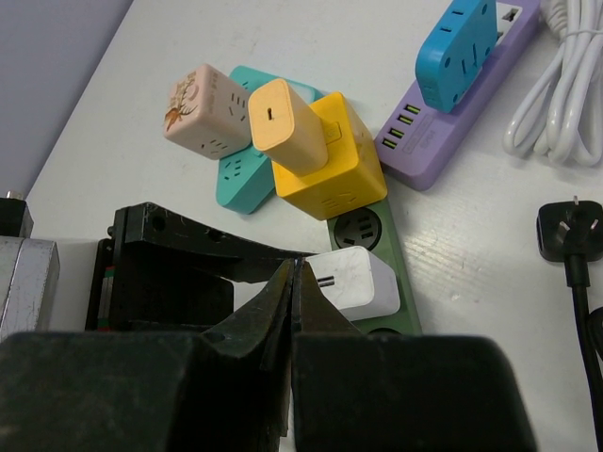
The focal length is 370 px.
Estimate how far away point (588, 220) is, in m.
0.22
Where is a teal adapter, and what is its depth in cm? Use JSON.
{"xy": [243, 184], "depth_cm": 32.8}
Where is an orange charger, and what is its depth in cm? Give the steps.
Position in the image: (288, 127)
Edge pixels: (251, 95), (322, 166)
Apparent span = sqrt((322 - 251)^2 + (166 - 95)^2) = 100 px
Real span: about 5.8 cm
Depth = focal length * real span / apparent span = 370 * 5.8 / 100 = 21.5 cm
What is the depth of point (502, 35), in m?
0.26
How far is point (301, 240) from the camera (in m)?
0.33
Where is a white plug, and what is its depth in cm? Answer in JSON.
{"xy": [356, 281], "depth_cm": 19.0}
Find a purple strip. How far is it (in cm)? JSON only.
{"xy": [443, 127], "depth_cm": 26.5}
